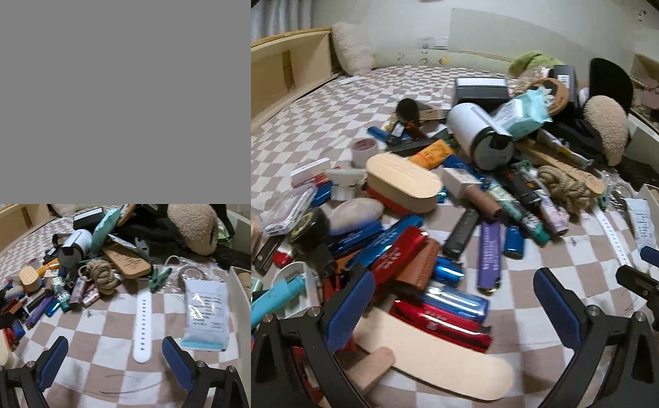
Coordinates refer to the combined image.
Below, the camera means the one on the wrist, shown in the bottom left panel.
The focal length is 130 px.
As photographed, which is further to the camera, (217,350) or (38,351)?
(38,351)

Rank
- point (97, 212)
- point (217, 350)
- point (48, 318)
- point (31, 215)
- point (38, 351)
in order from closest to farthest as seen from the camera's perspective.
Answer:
1. point (217, 350)
2. point (38, 351)
3. point (48, 318)
4. point (97, 212)
5. point (31, 215)

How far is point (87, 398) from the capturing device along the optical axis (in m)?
0.104

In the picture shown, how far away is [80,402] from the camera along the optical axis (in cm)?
10.0

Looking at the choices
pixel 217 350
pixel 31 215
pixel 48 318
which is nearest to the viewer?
pixel 217 350

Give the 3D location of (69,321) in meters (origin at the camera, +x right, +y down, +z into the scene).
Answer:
(-0.083, 0.023, 0.175)

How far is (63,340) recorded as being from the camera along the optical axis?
0.099 metres

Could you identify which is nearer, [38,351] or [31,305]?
[38,351]

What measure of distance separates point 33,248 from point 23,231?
68.2 centimetres

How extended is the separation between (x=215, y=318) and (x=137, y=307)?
10.7 cm

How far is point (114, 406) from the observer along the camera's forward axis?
0.319 ft

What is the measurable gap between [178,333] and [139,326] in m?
0.049

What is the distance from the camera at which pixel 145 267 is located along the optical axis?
0.180 m

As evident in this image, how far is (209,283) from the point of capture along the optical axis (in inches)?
5.96

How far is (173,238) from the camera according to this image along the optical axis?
208mm

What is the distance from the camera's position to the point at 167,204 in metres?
0.233

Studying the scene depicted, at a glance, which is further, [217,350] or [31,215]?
[31,215]

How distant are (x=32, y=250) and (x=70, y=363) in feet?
1.744

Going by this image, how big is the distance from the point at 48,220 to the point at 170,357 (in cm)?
116.8

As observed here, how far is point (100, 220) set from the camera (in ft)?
0.900

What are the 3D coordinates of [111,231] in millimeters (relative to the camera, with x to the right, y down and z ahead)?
(-29, -167, 247)

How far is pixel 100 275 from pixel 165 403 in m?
0.177

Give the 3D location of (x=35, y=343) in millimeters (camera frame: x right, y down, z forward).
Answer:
(-135, 59, 151)
